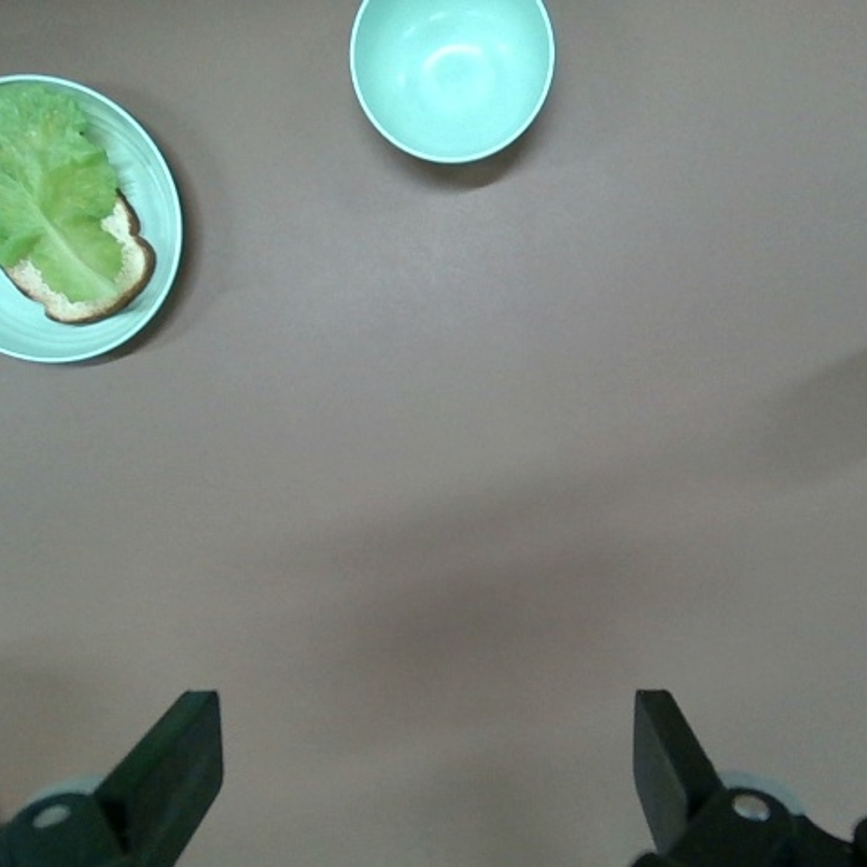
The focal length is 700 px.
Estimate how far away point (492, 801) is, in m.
0.59
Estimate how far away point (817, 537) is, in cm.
55.7
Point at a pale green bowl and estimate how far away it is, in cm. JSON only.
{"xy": [450, 73], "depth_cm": 49.6}
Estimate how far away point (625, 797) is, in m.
0.59
